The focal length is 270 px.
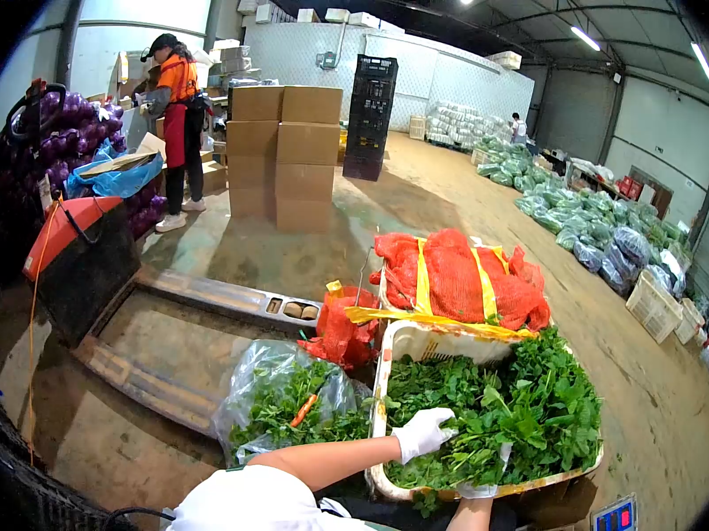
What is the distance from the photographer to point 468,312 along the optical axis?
2.474ft

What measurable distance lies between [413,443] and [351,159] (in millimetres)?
2479

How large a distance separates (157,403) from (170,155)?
4.789 feet

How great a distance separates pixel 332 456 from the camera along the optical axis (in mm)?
292

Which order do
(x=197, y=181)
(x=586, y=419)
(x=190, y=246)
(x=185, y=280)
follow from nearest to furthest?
(x=586, y=419) < (x=185, y=280) < (x=190, y=246) < (x=197, y=181)

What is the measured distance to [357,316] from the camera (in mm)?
780

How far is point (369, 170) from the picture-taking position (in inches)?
100.25

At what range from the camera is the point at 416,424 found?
359 millimetres

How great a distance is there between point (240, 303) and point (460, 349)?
2.793 ft

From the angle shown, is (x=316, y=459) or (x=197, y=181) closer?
(x=316, y=459)

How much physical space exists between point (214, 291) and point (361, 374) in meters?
0.709

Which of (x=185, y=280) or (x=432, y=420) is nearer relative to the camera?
(x=432, y=420)

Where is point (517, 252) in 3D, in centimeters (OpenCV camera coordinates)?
(72.4, -6.0, 105.1)

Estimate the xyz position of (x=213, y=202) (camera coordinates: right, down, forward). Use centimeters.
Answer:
(-107.1, -48.0, 182.5)

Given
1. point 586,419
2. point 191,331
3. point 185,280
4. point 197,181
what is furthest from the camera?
point 197,181

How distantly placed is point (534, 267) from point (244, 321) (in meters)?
1.192

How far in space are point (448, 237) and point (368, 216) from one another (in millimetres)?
1017

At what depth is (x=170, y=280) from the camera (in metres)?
1.042

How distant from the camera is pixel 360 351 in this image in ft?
3.039

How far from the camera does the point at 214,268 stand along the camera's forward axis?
126.8 cm

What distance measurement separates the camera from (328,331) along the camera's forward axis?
83.2 cm

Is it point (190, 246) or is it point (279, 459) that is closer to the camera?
point (279, 459)

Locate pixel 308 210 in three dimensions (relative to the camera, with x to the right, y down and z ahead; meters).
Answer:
(-0.271, -0.326, 1.576)
